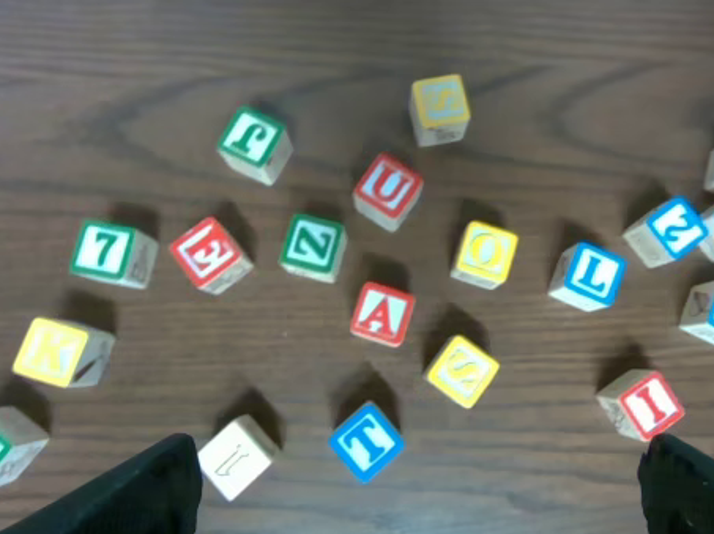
**If the image were flipped so that up becomes down, which side of the yellow block at pixel [464, 369] would the pale block at pixel [240, 451] be on, right or left?**
Left

**Coming at the yellow block at pixel [464, 369] from the side opposite the pale block at pixel [240, 451]: is that the right or left in the camera image?**
Right

